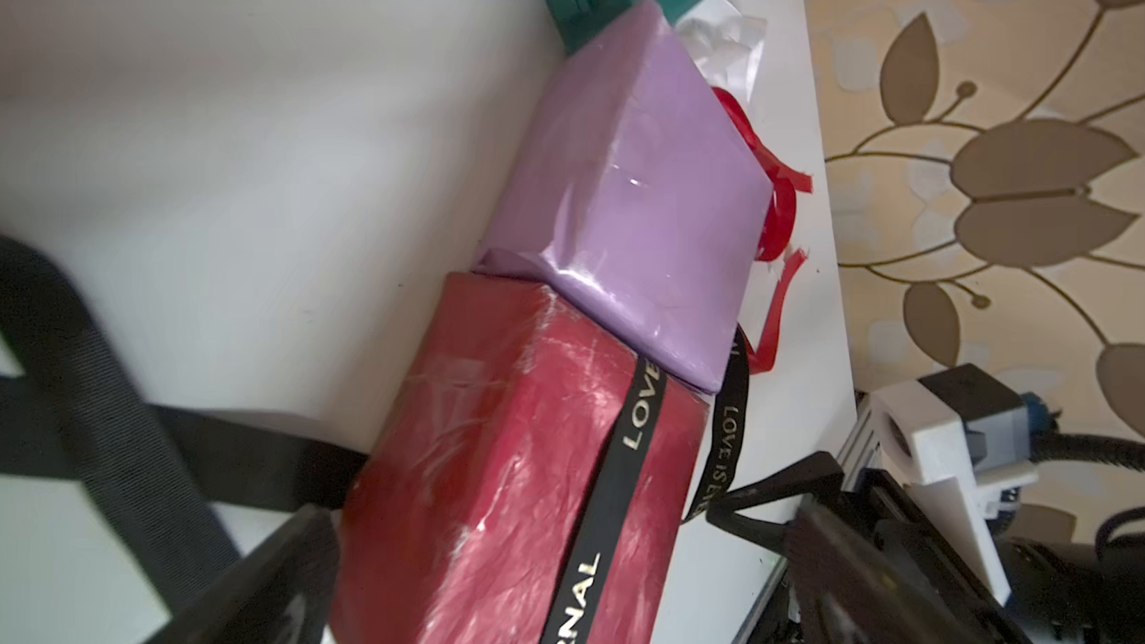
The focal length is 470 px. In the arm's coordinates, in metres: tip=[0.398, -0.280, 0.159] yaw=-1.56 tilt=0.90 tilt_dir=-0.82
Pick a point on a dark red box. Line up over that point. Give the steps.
Dark red box: at (465, 500)
Spot straight below the gripper: (340, 417)
Offset right in the picture: about 0.015 m
Offset up in the picture: about -0.016 m
Picture right, in the arm's axes = (cos(yaw), sin(yaw)) = (cos(-1.56), sin(-1.56)) = (0.011, -1.000)
Picture up, in the arm's axes = (-sin(yaw), cos(yaw)) = (1.000, 0.011)
Move = offset right * picture right + offset up * picture up = 0.015 * (0.011, -1.000) + (-0.016) * (1.000, 0.011) = (-0.016, -0.015) m
New position = tip + move = (0.398, -0.280) + (-0.016, -0.015) = (0.382, -0.295) m
Length of the move = sqrt((-0.016)^2 + (-0.015)^2) = 0.022 m
Lined up before the move (within 0.02 m)? 0.022 >= 0.02, so no
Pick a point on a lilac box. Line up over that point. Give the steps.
Lilac box: at (632, 207)
Spot straight below the gripper: (340, 417)
Offset right in the picture: about 0.090 m
Offset up in the picture: about 0.083 m
Picture right, in the arm's axes = (cos(yaw), sin(yaw)) = (cos(-1.56), sin(-1.56)) = (0.011, -1.000)
Picture up, in the arm's axes = (-sin(yaw), cos(yaw)) = (1.000, 0.011)
Move = offset right * picture right + offset up * picture up = 0.090 * (0.011, -1.000) + 0.083 * (1.000, 0.011) = (0.084, -0.089) m
New position = tip + move = (0.398, -0.280) + (0.084, -0.089) = (0.482, -0.369) m
Length of the move = sqrt(0.084^2 + (-0.089)^2) = 0.122 m
Lined up before the move (within 0.02 m)? 0.122 >= 0.02, so no
